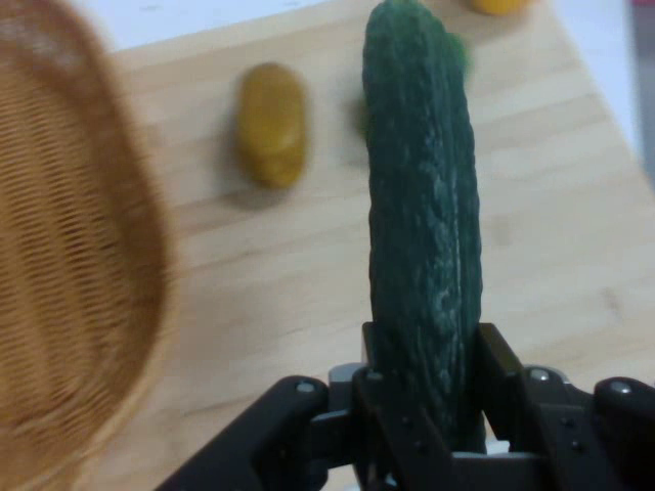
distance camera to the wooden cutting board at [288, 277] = 426 mm
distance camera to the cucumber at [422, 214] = 160 mm
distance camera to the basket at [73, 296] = 412 mm
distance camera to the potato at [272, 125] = 402 mm
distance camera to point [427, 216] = 159 mm
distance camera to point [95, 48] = 418 mm
